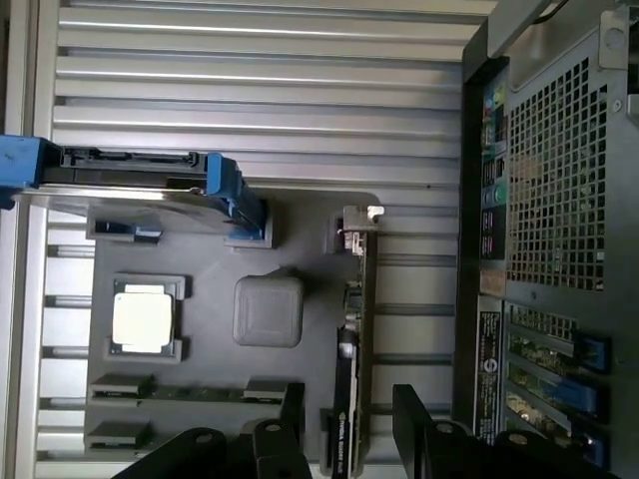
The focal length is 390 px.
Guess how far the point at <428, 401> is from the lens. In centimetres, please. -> Around 30.9 centimetres.
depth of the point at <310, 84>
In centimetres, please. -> I'd estimate 31.8 centimetres.
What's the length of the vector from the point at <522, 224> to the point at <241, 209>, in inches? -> I'd say 6.7 inches.
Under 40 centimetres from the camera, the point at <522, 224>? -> yes
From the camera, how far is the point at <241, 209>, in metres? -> 0.187 metres or so.
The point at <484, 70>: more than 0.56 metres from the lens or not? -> no
